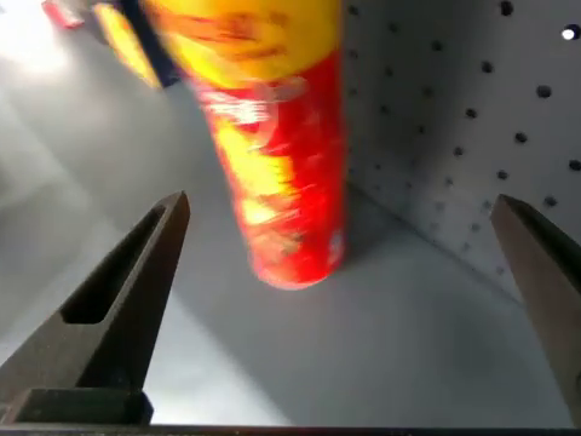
How much farther the surface at (176, 107) is than the can near (281, 158) from the camera: 27 cm.
From the surface at (294, 211) to the can near (281, 158) it is 4 cm.
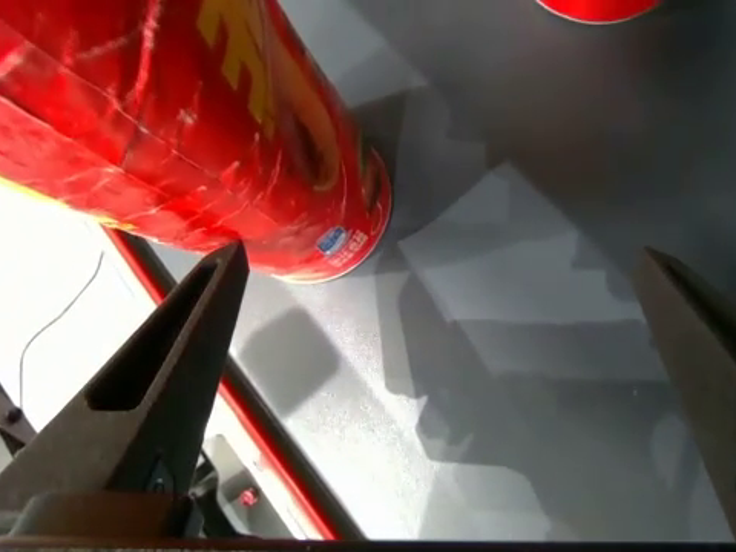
How much farther the surface at (489, 26) is than the surface at (660, 443) from the camera: 5 cm.
From the surface at (177, 370) to the surface at (489, 26) it is 21 cm.
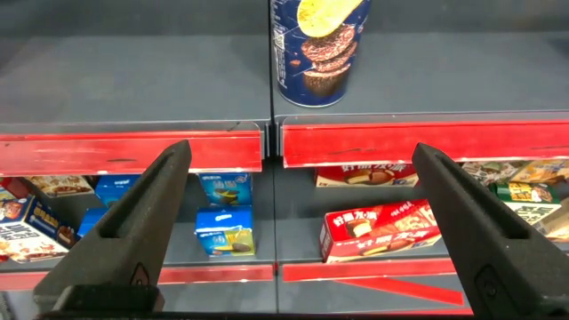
How much farther the blue can near (320, 49) is than the surface at (431, 177) from the camera: 11 cm.
From the blue can near (320, 49) to the surface at (276, 215) it is 43 cm.
